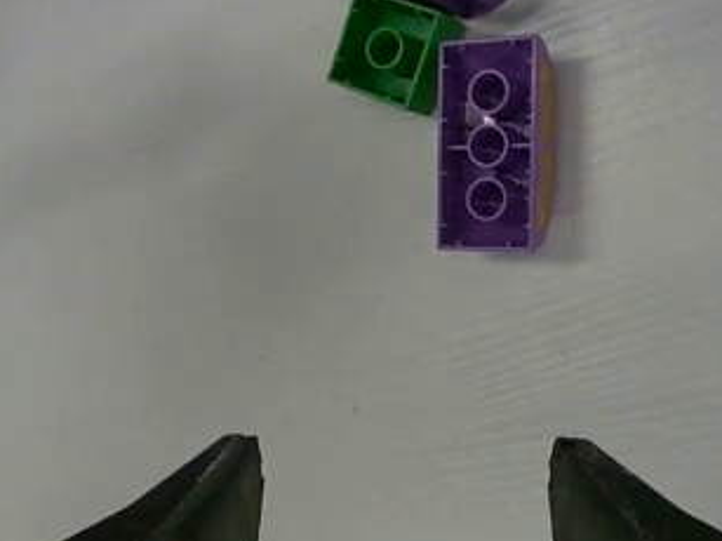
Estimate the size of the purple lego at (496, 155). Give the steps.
True size ~ 6.2 cm
Edge pixels: (495, 248), (498, 38)
Apparent size = sqrt((498 - 495)**2 + (248 - 38)**2) = 210 px
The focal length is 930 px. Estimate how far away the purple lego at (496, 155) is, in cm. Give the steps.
Distance = focal length * true size / apparent size = 930 * 6.2 / 210 = 27.5 cm
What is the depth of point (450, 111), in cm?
28.5
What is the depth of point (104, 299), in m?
0.380
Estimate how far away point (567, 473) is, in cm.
13.6
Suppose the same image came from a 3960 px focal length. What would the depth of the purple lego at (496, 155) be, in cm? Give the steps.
Distance = focal length * true size / apparent size = 3960 * 6.2 / 210 = 116.9 cm
